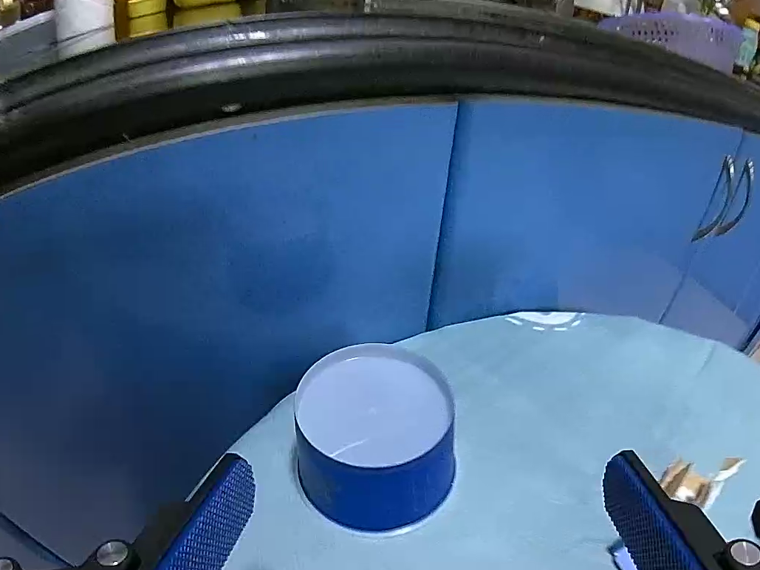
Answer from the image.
Would the blue paper cup go between two walls 5 cm apart?
no
Tell me the distance between the camera and the blue paper cup. Measure in centimeters.
approximately 19.1 cm
